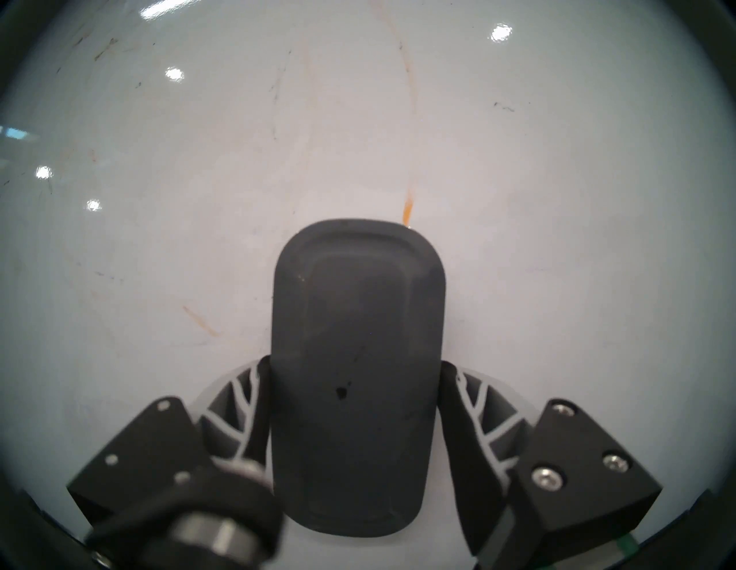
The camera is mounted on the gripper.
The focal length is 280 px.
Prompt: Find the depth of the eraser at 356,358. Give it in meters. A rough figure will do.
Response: 0.09 meters.

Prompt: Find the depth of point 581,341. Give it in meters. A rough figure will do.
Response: 0.11 meters.

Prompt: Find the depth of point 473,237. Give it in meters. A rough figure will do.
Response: 0.11 meters.

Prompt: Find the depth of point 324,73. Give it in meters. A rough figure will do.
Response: 0.11 meters.

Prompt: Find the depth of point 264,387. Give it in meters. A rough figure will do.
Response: 0.09 meters.

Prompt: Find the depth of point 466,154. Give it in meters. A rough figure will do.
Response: 0.11 meters.

